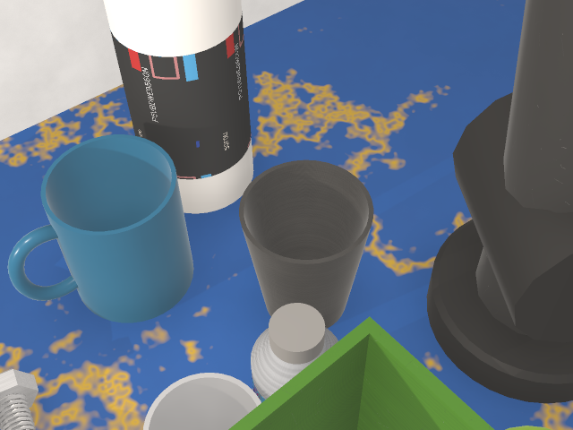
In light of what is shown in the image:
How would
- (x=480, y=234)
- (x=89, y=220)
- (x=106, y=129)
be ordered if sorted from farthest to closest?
(x=106, y=129)
(x=89, y=220)
(x=480, y=234)

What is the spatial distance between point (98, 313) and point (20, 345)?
0.056 m

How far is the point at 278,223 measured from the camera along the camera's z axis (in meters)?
0.531

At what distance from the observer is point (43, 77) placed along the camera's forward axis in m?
0.785

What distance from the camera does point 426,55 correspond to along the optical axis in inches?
28.39

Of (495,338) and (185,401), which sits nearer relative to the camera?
(185,401)

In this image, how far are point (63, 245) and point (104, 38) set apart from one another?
369 mm

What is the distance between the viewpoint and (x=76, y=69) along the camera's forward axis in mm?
804

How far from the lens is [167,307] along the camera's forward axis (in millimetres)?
547

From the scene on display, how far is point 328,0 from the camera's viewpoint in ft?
2.552

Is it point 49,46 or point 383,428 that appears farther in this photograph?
point 49,46

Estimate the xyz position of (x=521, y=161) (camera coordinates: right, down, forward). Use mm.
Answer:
(121, -27, 399)

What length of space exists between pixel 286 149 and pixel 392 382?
0.330m

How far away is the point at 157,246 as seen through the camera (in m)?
0.495

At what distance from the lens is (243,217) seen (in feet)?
1.555

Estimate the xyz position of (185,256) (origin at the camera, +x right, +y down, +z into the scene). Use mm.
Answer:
(-70, 29, 539)

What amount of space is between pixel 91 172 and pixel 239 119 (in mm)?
110

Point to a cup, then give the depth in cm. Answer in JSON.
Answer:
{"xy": [306, 228], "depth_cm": 54.2}
